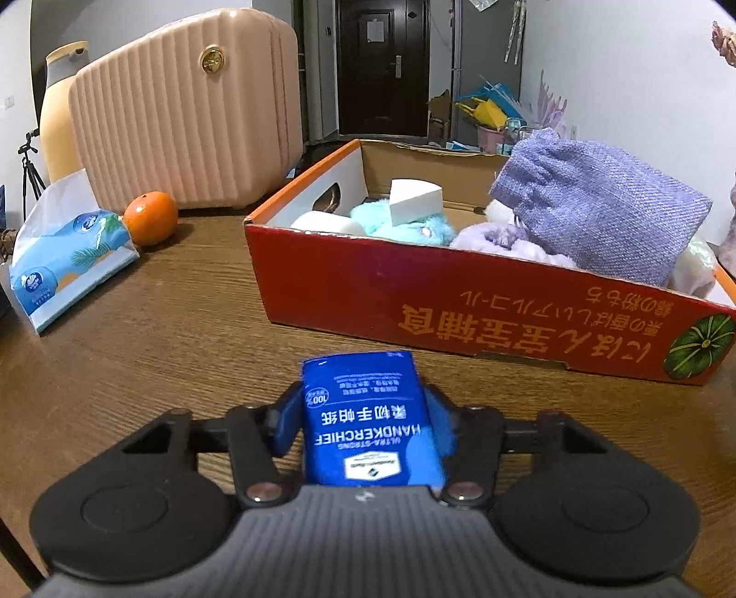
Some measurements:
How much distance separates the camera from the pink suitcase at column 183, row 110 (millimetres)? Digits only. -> 278
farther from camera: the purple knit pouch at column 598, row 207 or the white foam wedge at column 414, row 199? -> white foam wedge
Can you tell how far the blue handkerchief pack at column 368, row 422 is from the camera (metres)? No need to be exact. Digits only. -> 0.12
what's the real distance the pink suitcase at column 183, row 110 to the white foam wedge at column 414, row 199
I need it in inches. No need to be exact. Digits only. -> 10
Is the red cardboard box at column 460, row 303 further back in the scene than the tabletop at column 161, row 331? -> No
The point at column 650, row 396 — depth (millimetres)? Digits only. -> 156
